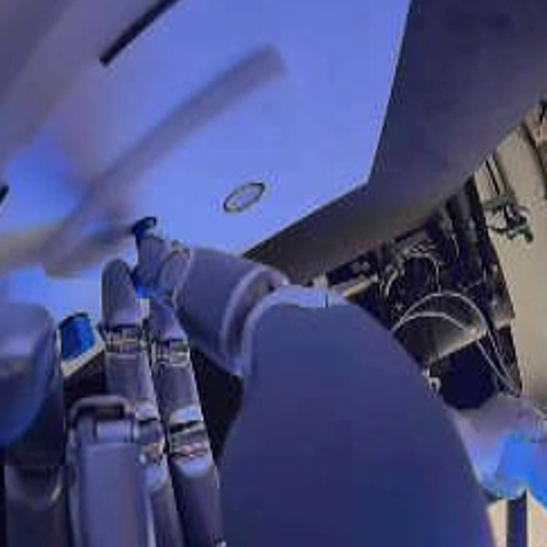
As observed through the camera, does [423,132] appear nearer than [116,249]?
No

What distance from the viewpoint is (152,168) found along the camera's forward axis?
0.100 meters

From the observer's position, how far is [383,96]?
141mm

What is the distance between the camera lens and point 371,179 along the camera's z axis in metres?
0.248

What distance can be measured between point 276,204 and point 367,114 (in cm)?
7.1

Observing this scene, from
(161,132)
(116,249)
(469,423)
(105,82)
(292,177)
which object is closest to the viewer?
(105,82)

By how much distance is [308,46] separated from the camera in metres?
0.095

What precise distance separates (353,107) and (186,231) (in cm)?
9.5

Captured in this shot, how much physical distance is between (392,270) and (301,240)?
1.078 m

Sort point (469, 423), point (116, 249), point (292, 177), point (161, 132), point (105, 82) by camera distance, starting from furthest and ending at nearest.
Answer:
point (469, 423)
point (292, 177)
point (116, 249)
point (161, 132)
point (105, 82)

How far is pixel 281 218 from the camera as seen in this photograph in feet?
0.729

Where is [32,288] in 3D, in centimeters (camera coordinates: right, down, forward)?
(-11.0, -0.1, 11.3)

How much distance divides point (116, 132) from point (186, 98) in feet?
0.073

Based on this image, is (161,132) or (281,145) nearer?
(161,132)

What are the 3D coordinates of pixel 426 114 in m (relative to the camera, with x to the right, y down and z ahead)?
(0.097, -0.086, 0.180)

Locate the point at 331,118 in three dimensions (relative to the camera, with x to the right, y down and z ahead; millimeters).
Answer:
(28, -59, 140)

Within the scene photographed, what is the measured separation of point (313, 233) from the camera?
0.317 metres

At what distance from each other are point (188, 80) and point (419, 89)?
0.127 m

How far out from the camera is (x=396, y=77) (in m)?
0.133

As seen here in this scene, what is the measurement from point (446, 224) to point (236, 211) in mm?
562

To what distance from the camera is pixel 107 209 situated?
0.334 feet

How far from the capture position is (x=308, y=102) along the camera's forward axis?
4.80 inches
